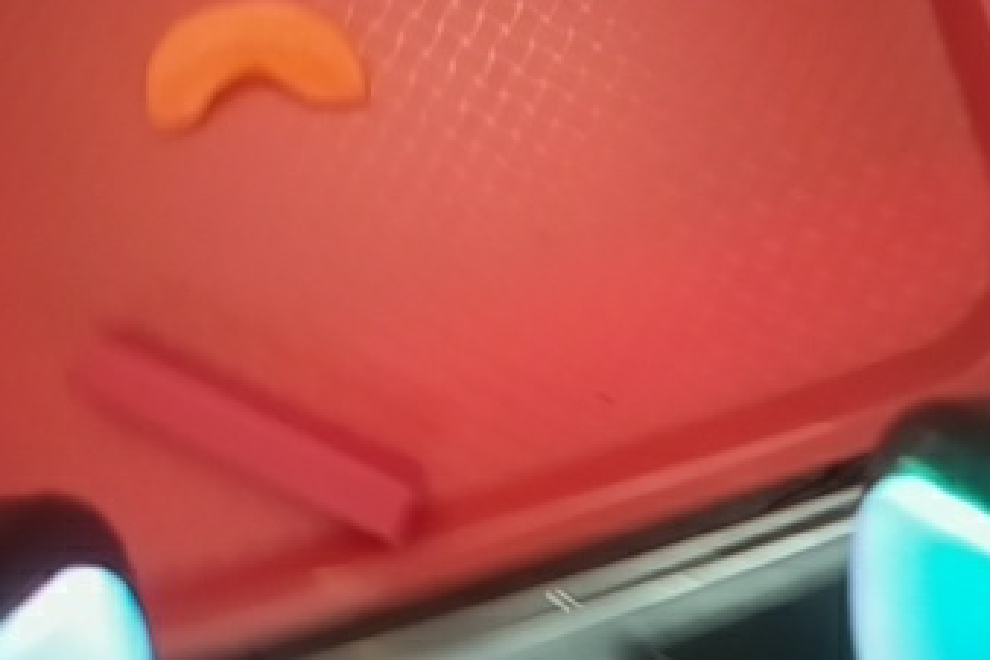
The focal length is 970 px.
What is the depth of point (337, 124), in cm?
27.6
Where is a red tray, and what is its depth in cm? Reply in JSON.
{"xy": [696, 188], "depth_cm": 27.6}
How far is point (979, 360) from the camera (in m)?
0.263
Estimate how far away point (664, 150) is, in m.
0.277
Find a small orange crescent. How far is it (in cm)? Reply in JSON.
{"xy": [223, 48], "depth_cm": 27.1}
